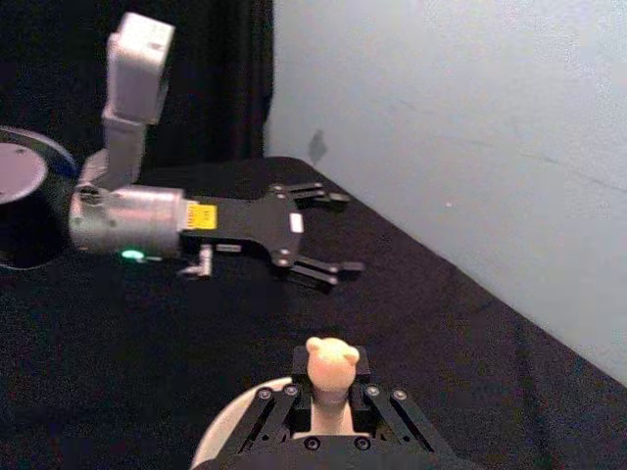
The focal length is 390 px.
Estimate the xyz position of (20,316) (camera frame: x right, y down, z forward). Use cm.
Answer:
(-27.9, 7.8, 36.6)

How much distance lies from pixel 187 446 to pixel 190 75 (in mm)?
768

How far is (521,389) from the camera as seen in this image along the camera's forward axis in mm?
362

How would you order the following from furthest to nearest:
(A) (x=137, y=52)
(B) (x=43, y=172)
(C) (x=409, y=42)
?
(C) (x=409, y=42) > (B) (x=43, y=172) > (A) (x=137, y=52)

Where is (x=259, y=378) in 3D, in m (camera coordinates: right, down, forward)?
(-0.047, 0.128, 0.345)

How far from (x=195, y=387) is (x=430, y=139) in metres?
0.429

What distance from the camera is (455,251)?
539 millimetres

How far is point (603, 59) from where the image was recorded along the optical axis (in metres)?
0.353

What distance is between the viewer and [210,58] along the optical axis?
83.8 cm

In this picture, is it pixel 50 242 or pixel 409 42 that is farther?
pixel 409 42

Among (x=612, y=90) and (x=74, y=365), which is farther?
(x=612, y=90)

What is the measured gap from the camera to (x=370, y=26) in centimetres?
59.3

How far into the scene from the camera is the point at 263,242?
0.308 m

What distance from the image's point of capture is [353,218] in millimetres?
628

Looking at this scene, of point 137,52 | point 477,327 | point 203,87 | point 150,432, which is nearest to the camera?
point 137,52

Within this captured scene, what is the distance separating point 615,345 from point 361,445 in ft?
1.375

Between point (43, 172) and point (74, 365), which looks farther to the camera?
point (74, 365)

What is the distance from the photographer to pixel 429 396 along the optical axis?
1.141 ft

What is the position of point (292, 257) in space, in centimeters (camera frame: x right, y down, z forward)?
(-1.5, 1.7, 30.5)

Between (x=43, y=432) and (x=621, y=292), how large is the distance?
51.5 centimetres

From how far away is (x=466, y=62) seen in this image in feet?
1.537

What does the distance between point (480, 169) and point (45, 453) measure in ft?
1.668

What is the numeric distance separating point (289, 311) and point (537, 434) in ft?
0.829
